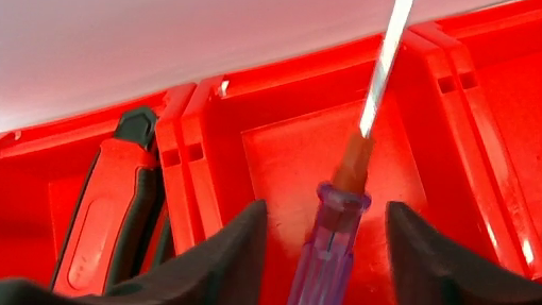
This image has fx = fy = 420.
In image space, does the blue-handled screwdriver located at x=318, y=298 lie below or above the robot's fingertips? below
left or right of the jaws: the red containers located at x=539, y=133 right
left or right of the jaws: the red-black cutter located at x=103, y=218 left
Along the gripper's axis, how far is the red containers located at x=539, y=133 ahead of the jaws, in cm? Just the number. 9.0
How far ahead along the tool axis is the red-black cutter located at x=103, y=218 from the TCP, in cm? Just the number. 2.5
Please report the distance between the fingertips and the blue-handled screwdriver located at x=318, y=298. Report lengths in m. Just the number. 0.032
